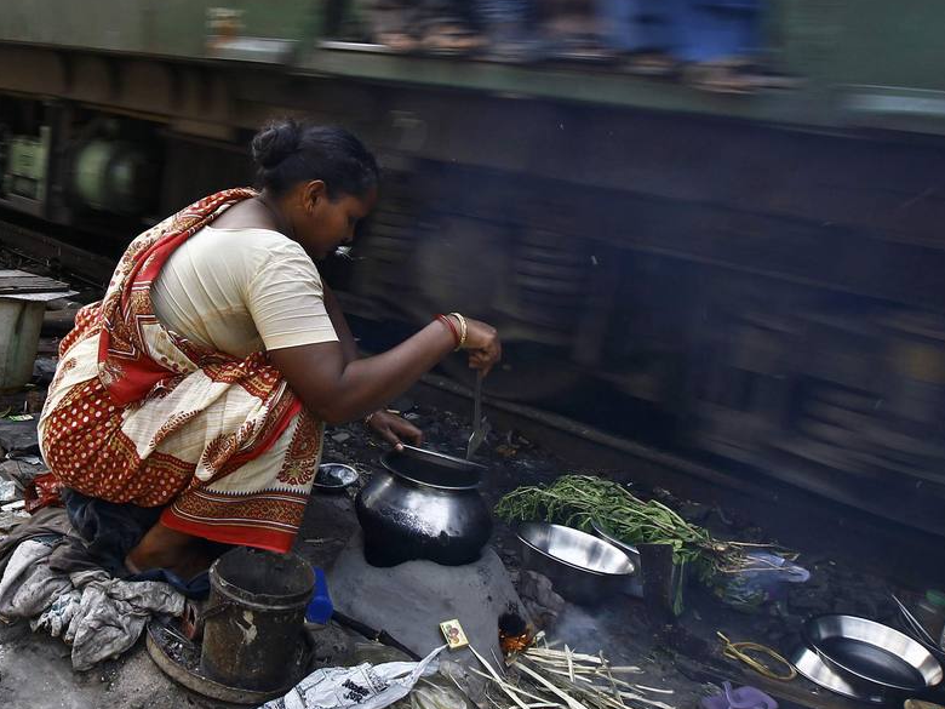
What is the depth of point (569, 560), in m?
2.953
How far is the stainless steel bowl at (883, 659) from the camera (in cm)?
266.0
